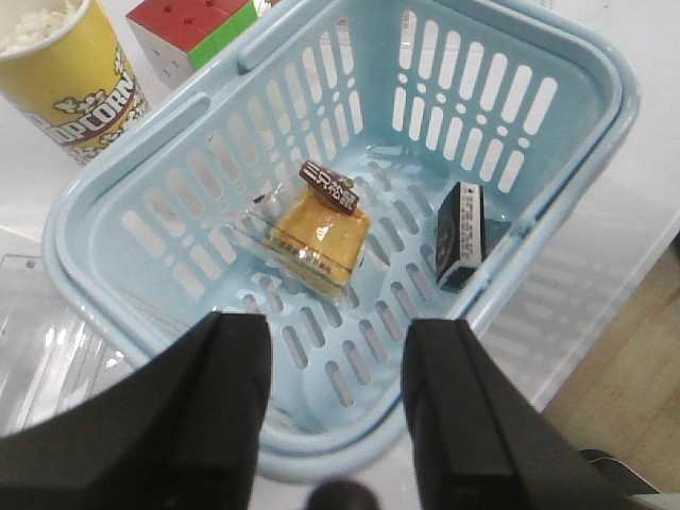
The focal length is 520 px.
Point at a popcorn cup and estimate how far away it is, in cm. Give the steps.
Location: (67, 74)
Edges: (8, 99), (118, 44)
Size in the image = √((118 − 8)² + (99 − 44)²) = 123 px
Physical size ≈ 9.6 cm
Depth = focal length × physical size ÷ size in the image = 520 × 9.6 ÷ 123 = 40.6 cm
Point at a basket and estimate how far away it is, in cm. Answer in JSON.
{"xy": [414, 96], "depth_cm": 44.4}
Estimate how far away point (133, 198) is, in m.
0.324
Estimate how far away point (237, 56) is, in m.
0.341
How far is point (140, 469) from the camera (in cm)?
6.8
